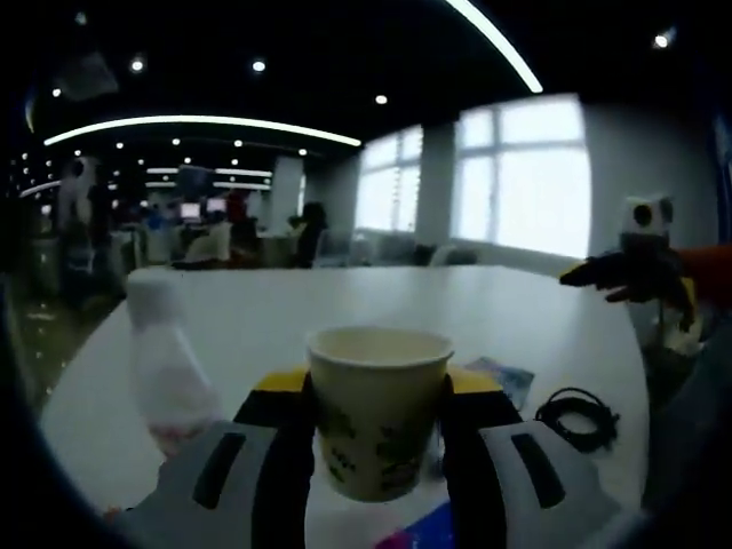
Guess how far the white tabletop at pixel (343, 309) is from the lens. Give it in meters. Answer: 0.582 meters
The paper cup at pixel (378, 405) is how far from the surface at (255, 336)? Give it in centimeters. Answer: 37.8 centimeters
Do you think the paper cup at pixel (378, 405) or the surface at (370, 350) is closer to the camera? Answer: The paper cup at pixel (378, 405)
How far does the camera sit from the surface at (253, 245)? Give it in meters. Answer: 2.249 meters
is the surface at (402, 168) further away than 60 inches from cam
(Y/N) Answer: Y
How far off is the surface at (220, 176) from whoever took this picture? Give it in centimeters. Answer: 451.0 centimeters
